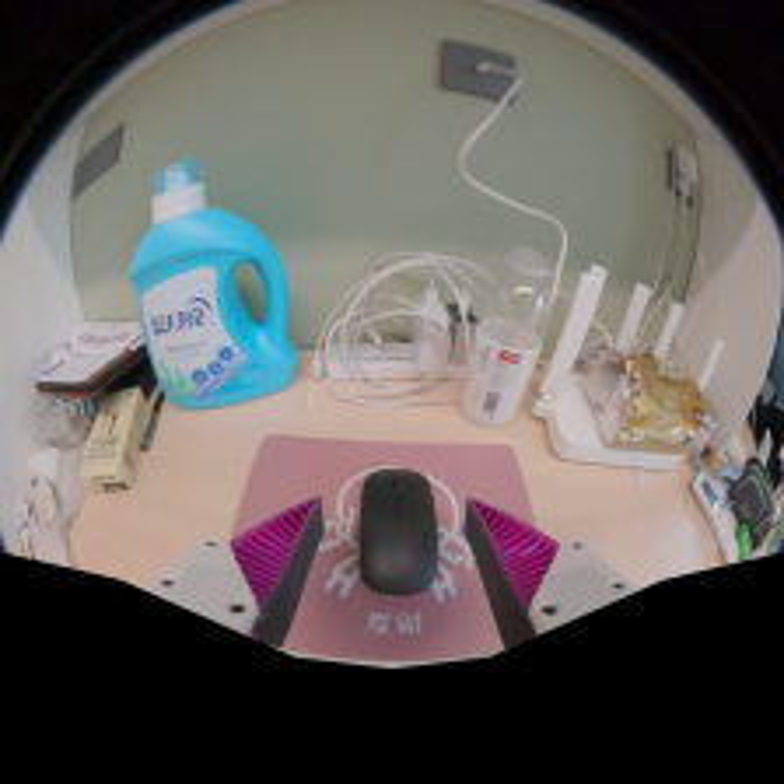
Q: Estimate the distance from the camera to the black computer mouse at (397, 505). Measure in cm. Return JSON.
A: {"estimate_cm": 22.2}
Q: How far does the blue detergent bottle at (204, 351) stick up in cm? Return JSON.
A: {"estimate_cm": 25.6}
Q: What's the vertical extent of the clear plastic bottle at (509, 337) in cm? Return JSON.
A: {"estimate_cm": 18.0}
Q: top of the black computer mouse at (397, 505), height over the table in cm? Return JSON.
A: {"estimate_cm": 2.9}
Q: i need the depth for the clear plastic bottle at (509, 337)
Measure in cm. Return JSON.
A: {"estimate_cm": 25.6}
